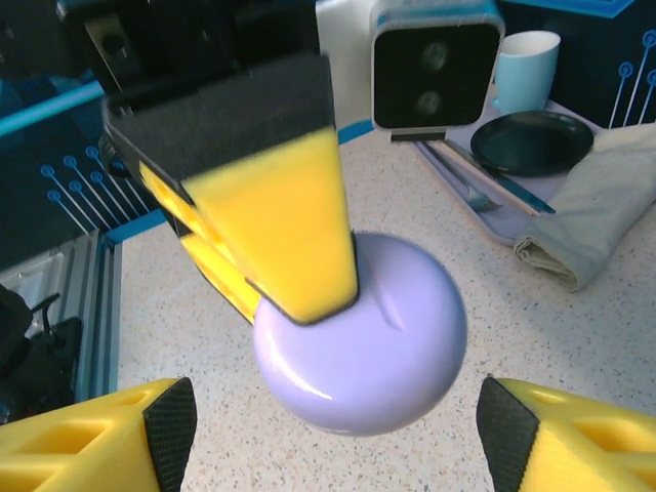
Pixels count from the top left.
Across and up/down, how far is the case from where the TCP is pointing?
Right 0.9 centimeters, up 1.8 centimeters
In this picture, how far from the camera is the case?
1) 8.4 centimeters
2) 5.2 centimeters
1) 8.4 centimeters
